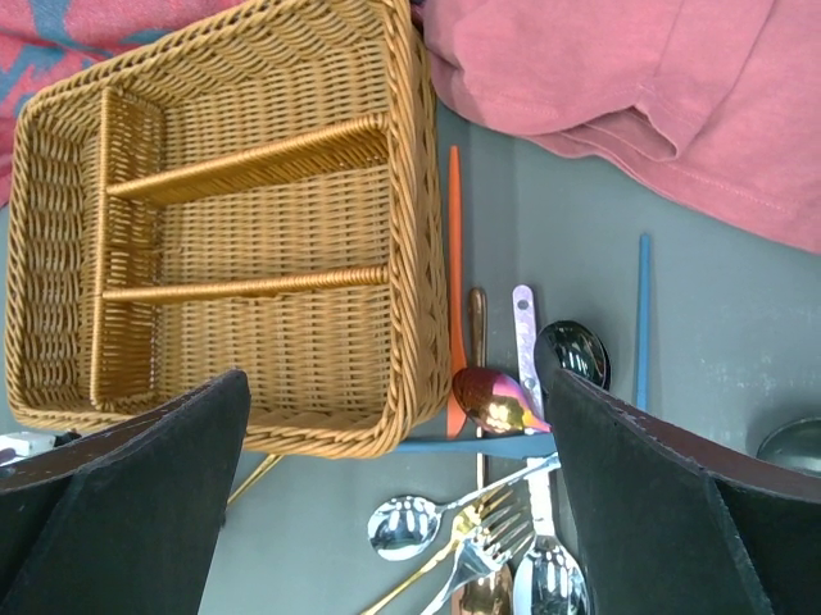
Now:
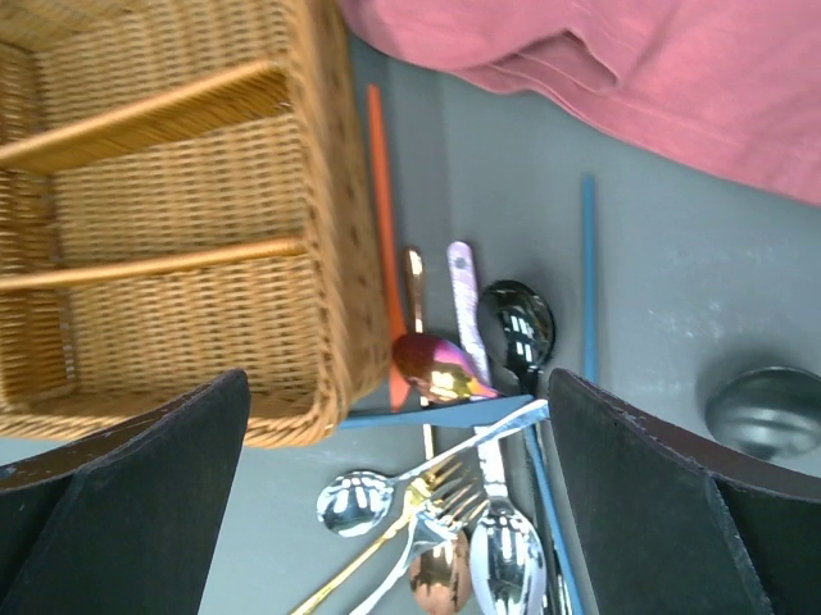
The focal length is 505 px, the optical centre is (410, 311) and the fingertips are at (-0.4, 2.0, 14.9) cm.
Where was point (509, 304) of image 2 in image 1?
[567, 341]
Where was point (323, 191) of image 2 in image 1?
[408, 230]
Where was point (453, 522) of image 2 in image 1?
[499, 553]
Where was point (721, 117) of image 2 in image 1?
[772, 187]
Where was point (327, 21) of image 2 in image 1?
[422, 90]
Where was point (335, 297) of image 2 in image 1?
[409, 323]
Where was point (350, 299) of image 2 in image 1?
[421, 327]
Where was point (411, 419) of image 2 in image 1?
[465, 447]
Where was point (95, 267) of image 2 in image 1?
[187, 286]
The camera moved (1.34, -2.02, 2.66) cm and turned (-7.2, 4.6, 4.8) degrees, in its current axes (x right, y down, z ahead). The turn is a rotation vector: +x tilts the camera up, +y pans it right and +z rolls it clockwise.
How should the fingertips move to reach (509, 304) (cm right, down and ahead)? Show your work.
Same point in image 1: (567, 341)
Lens distortion: small
Corrected for the turn = (567, 341) rotated by (7.2, -4.6, -4.8) degrees = (523, 266)
Disparity in y = 266 - 304 = -38 px
Pixels from centre = 266 - 311 = -45 px
Depth = (focal length * move down - pixels from centre * move ahead) / disparity = (505 * (-2.02) - (-45) * 2.66) / (-38) = (-1020.1 - (-119.7)) / (-38) = -900.4 / (-38) = 23.7 cm
Right of the camera = (x - centre x) * depth / focal length = (509 - 410) * 23.7 / 505 = 4.6 cm
Down from the camera = (y - centre y) * depth / focal length = (304 - 311) * 23.7 / 505 = -0.3 cm
Offset = (right, down, depth) - fingertips = (4.6, -0.3, 23.7) - (-0.4, 2.0, 14.9) = (5.0, -2.3, 8.8) cm
Would closing now pinch that exact spot? no
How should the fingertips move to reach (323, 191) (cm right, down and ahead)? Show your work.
Same point in image 1: (408, 230)
Lens distortion: small
Corrected for the turn = (408, 230) rotated by (7.2, -4.6, -4.8) degrees = (357, 165)
Disparity in x = 357 - 323 = 34 px
Pixels from centre = 357 - 410 = -53 px
Depth = (focal length * move right - pixels from centre * move ahead) / disparity = (505 * 1.34 - (-53) * 2.66) / 34 = (676.7 - (-140.98)) / 34 = 817.68 / 34 = 24.0 cm
Right of the camera = (x - centre x) * depth / focal length = (323 - 410) * 24.0 / 505 = -4.1 cm
Down from the camera = (y - centre y) * depth / focal length = (191 - 311) * 24.0 / 505 = -5.7 cm
Offset = (right, down, depth) - fingertips = (-4.1, -5.7, 24.0) - (-0.4, 2.0, 14.9) = (-3.7, -7.7, 9.1) cm
Would closing now pinch that exact spot? no
